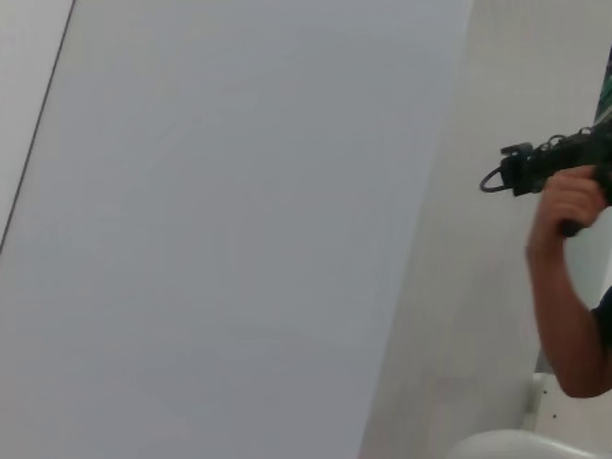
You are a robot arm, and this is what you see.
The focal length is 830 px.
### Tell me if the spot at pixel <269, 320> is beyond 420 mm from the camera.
yes

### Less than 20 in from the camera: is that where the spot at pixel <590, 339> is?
no

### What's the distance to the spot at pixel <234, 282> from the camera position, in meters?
0.795 m

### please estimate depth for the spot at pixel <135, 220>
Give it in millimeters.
804 mm

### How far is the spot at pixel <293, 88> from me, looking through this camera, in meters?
0.820 m

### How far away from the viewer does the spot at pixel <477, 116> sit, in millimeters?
1639 mm

